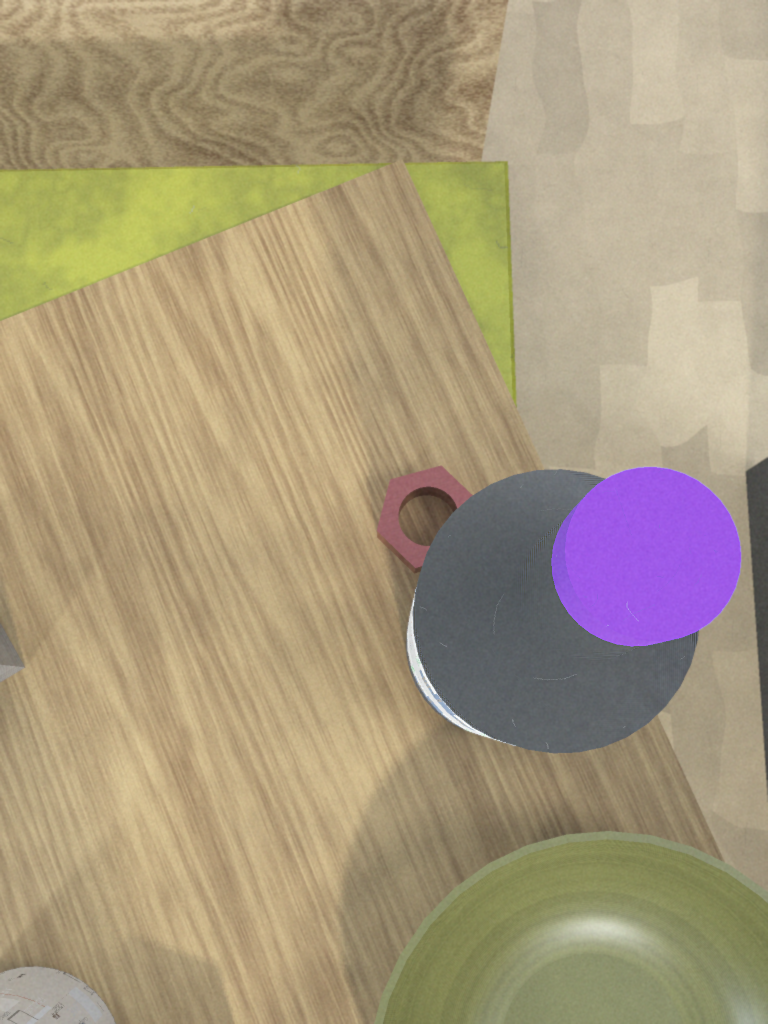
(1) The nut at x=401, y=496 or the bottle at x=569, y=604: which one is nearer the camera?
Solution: The bottle.
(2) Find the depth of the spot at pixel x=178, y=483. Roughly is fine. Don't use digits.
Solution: Fifty-one centimetres.
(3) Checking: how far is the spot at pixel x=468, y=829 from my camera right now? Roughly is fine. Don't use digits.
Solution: Forty-nine centimetres.
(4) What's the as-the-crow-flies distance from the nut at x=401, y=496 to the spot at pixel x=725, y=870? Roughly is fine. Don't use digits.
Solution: Nineteen centimetres.
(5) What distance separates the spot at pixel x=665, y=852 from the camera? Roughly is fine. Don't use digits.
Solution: Forty-four centimetres.
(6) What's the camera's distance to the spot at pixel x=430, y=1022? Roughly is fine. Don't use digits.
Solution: Forty-six centimetres.
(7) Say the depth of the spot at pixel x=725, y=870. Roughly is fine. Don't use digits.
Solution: Forty-four centimetres.
